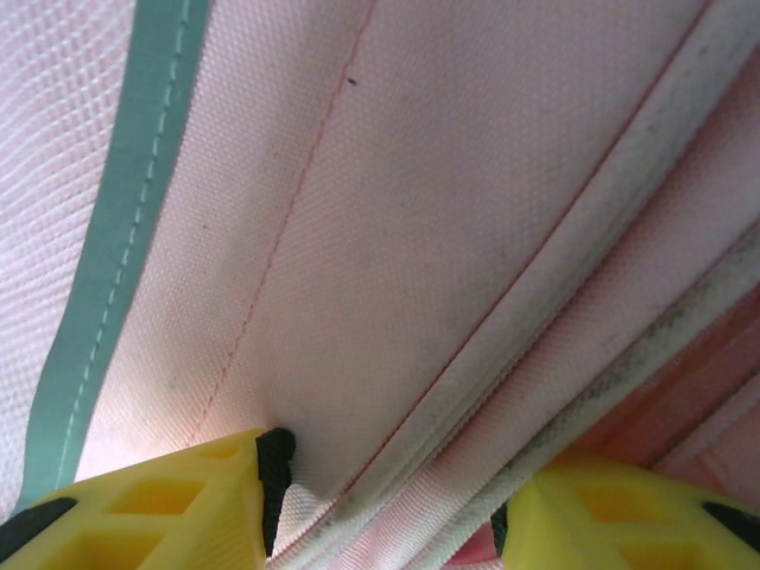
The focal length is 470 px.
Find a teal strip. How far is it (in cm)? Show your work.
Pixel: (119, 238)
Endpoints: (82, 248), (144, 264)
Span in pixels = √((144 − 82)² + (264 − 248)²) = 64 px
Actual span ≈ 1.5 cm
Depth = focal length × actual span / span in pixels = 470 × 1.5 / 64 = 11.0 cm
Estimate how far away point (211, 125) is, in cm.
9.0
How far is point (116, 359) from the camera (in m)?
0.116
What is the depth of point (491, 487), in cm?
8.0
